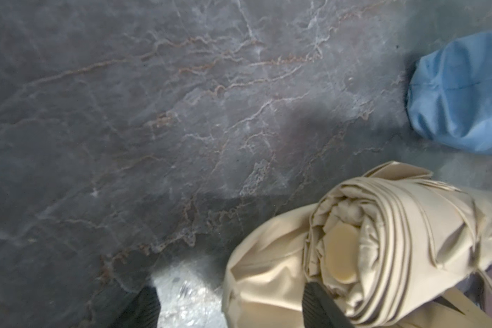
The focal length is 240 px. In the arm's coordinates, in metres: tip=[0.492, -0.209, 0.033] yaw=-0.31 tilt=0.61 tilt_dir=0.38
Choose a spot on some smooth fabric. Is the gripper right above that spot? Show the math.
Smooth fabric: at (486, 95)
Where the gripper would land: (212, 282)
Error right in the image ≈ 0.144 m
Error up in the image ≈ 0.082 m
Image right, in the arm's axes = (cos(yaw), sin(yaw)) = (cos(-0.31), sin(-0.31)) = (0.952, -0.305)
Image up, in the arm's axes = (-sin(yaw), cos(yaw)) = (0.305, 0.952)
Move = error right · image right + error up · image up = 0.144 · (0.952, -0.305) + 0.082 · (0.305, 0.952) = (0.162, 0.034) m
Goal = tip + move = (0.492, -0.209) + (0.162, 0.034) = (0.654, -0.175) m
Distance to move = √(0.162² + 0.034²) = 0.166 m
Lined up (within 0.02 m)? 0.166 ≥ 0.02, so no
